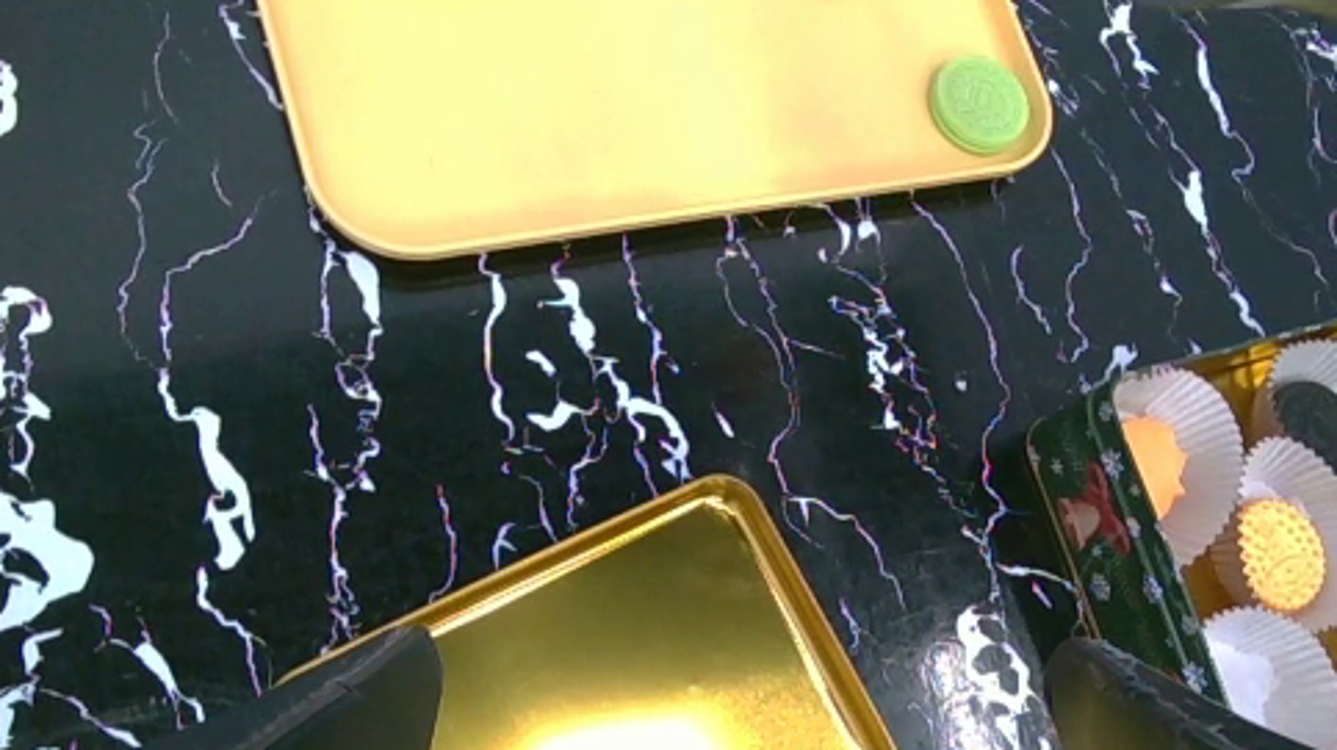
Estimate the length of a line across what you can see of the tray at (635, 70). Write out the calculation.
True span ≈ 30.7 cm
Edges: (272, 55), (1031, 55)
Span in the image = 1031 - 272 = 759 px
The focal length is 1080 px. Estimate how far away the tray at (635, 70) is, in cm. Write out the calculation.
Depth = focal length × true span / span in the image = 1080 × 30.7 / 759 = 43.7 cm
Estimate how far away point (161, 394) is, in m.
0.34
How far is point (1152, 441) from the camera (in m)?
0.43
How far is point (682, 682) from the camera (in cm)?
36.5
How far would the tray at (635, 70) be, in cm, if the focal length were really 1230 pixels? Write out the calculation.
Depth = focal length × true span / span in the image = 1230 × 30.7 / 759 = 49.8 cm
